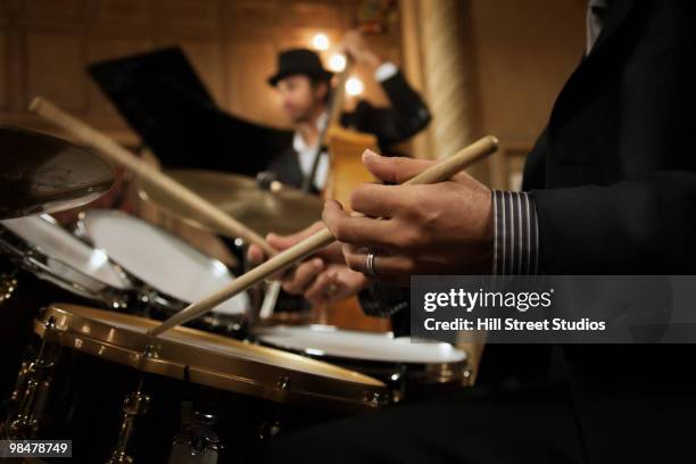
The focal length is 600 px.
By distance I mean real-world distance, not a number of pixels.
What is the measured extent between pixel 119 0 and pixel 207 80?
2.58 ft

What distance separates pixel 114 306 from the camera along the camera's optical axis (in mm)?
947

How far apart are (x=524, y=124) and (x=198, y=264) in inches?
100

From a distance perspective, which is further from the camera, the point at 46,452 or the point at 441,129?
the point at 441,129

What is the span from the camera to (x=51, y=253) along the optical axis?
94cm

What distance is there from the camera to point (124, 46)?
3965 mm

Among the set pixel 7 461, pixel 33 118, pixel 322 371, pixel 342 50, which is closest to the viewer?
pixel 7 461

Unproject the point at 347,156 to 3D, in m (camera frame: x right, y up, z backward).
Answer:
(0.00, 0.31, -2.49)

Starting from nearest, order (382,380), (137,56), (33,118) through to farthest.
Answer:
1. (382,380)
2. (137,56)
3. (33,118)

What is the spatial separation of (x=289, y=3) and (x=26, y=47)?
1.73 metres

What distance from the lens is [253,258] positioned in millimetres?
1019

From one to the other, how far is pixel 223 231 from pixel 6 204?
673mm

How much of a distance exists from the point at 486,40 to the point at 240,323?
112 inches

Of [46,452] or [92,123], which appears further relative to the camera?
[92,123]

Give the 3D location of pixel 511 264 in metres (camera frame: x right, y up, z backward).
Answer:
(0.13, -0.03, -0.49)

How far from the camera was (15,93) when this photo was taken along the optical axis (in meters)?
3.75

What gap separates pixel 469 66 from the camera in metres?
3.32

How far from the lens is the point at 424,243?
0.50m

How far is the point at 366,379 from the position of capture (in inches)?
30.3

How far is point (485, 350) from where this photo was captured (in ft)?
2.23

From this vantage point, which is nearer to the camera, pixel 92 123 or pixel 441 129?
pixel 441 129

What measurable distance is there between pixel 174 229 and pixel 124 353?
3.37 m

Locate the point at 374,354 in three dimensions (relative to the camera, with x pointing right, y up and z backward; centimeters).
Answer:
(4, -20, -97)
